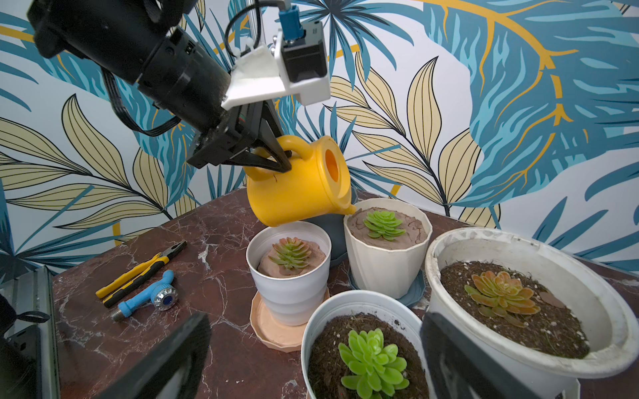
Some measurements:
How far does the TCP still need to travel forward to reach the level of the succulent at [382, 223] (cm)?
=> 24.6 centimetres
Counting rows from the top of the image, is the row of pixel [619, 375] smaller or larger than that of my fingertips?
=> larger
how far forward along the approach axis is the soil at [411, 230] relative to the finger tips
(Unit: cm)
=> 25.2 centimetres
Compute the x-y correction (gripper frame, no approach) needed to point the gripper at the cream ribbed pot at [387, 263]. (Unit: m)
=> right by 0.102 metres / down by 0.135 metres
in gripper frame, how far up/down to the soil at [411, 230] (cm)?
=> down by 12.8 centimetres
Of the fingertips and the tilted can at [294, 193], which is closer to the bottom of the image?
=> the fingertips
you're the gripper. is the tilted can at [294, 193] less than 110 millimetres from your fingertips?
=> no
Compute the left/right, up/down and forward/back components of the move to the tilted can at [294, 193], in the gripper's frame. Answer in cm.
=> left by 2.7 centimetres / down by 3.4 centimetres / forward by 18.9 centimetres
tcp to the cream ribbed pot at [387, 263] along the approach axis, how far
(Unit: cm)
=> 18.5 centimetres
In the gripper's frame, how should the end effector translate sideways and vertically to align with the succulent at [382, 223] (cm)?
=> right by 10.8 centimetres / down by 11.2 centimetres
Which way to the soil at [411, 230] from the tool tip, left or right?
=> right
